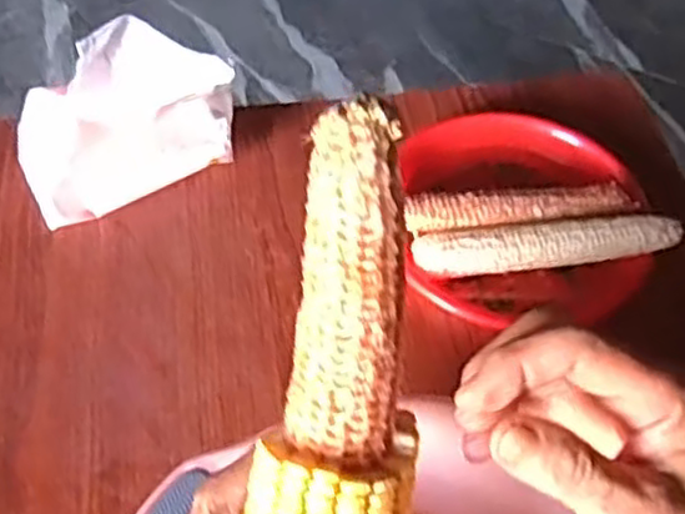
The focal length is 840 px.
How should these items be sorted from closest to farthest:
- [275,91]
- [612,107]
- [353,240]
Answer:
[353,240]
[612,107]
[275,91]

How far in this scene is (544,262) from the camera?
2.020ft

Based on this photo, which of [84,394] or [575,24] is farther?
[575,24]

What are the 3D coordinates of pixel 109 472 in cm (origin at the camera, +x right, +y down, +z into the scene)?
(-15.0, 13.8, 52.8)

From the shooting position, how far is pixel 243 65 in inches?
58.62

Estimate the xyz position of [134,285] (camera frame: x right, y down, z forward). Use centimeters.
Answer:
(-15.6, 2.1, 61.7)

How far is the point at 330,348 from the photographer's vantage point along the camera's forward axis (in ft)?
0.935

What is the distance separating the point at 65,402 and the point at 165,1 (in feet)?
3.931

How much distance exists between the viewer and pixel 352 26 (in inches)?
63.20

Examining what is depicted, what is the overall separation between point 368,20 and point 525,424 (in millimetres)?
1432

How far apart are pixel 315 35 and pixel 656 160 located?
97.8 centimetres

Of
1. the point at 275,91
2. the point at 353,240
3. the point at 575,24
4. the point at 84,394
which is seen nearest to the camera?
the point at 353,240

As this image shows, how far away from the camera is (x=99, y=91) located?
0.621m

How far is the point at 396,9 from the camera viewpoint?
164.4 cm

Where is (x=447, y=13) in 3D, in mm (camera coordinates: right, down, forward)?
(200, -473, 1656)

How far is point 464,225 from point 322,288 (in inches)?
14.05

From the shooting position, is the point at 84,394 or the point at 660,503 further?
the point at 84,394

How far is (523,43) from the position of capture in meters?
1.591

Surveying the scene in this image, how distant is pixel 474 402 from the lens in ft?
0.975

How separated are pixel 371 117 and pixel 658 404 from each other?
134 millimetres

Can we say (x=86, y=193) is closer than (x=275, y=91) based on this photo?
Yes

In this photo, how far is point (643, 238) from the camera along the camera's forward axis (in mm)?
613

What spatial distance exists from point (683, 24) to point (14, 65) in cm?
128.4
